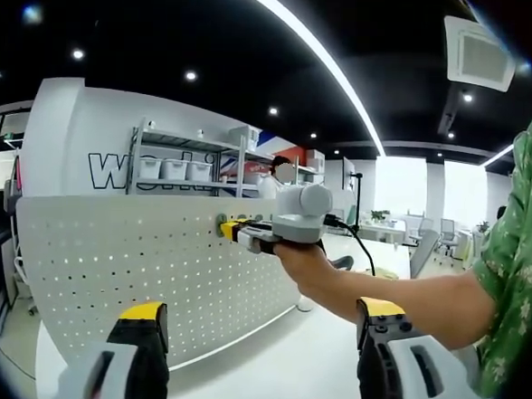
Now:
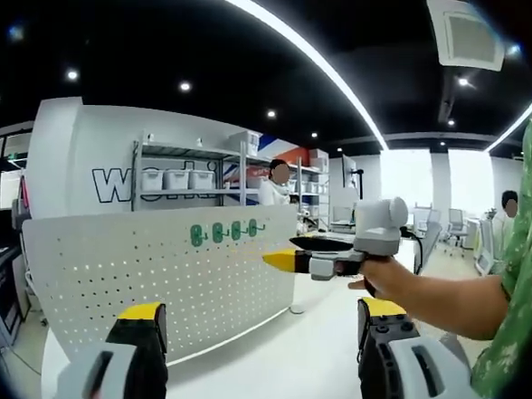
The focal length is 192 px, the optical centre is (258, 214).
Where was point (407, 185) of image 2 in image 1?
[401, 192]
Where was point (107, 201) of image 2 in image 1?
[101, 187]
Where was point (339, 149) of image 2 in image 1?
[336, 152]
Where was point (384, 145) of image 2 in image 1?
[382, 151]
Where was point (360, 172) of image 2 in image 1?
[359, 176]
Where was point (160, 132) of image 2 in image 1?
[161, 120]
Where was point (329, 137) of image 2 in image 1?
[328, 138]
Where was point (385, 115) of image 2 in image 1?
[386, 122]
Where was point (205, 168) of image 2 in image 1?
[203, 160]
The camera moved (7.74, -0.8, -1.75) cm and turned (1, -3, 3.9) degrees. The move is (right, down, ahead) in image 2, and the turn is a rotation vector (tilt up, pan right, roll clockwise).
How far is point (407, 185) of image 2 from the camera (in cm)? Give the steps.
Same point in image 1: (401, 192)
Lens distortion: too large to triangulate
Estimated depth ≈ 442.3 cm
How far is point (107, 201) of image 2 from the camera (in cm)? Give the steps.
Same point in image 1: (101, 187)
Lens distortion: too large to triangulate
Estimated depth ≈ 193.5 cm
